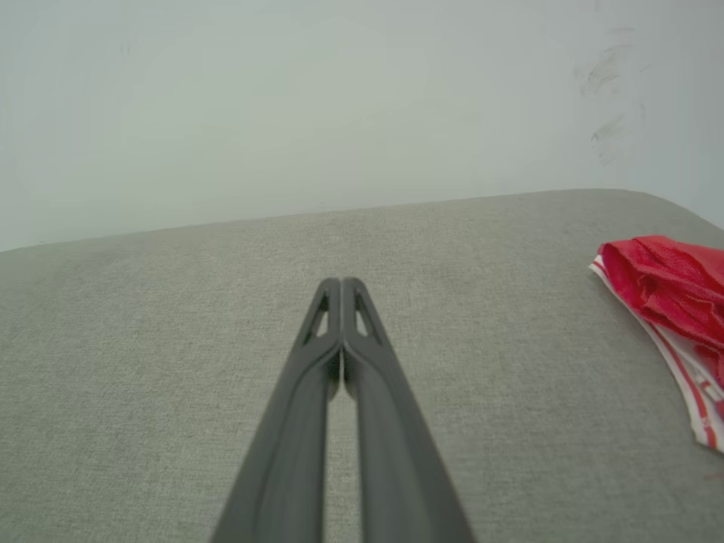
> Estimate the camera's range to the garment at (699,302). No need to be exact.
212 millimetres
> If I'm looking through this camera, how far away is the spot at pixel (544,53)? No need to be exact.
554 millimetres
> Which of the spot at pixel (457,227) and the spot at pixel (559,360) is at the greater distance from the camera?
the spot at pixel (457,227)
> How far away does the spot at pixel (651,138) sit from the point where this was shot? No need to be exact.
608 millimetres
